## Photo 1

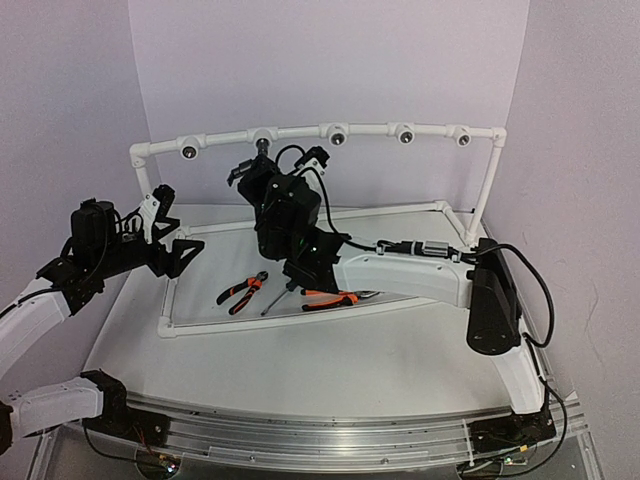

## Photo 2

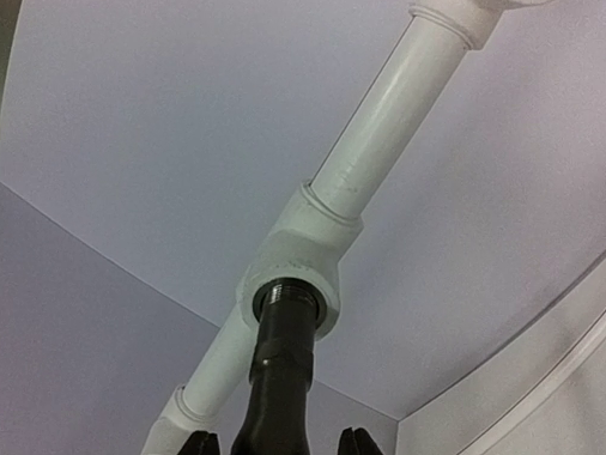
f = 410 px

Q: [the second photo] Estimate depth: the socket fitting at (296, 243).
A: 15.6 cm.
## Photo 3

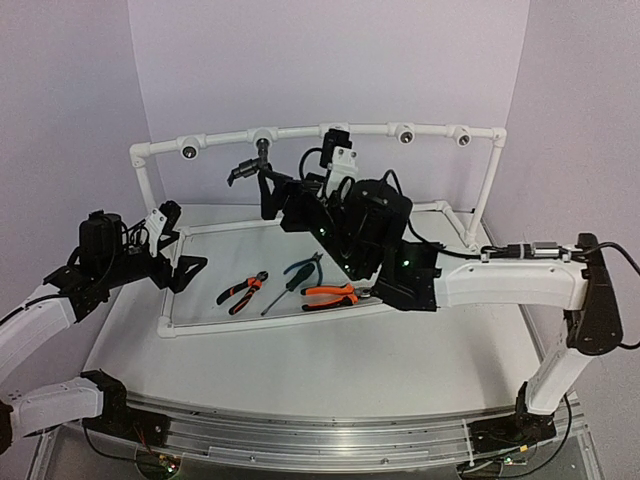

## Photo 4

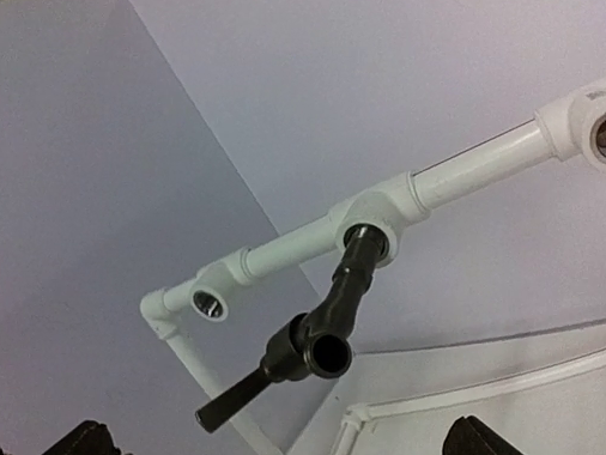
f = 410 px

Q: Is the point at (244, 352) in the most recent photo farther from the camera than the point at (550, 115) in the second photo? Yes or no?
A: Yes.
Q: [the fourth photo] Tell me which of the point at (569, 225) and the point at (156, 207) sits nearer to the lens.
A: The point at (569, 225).
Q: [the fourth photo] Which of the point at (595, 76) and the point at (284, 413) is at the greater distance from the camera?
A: The point at (284, 413).
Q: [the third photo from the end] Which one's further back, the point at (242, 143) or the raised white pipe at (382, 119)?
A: The point at (242, 143).
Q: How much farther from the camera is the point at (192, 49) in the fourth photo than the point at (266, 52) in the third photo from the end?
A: 23.9 cm.
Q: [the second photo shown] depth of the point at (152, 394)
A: 54.0 cm.
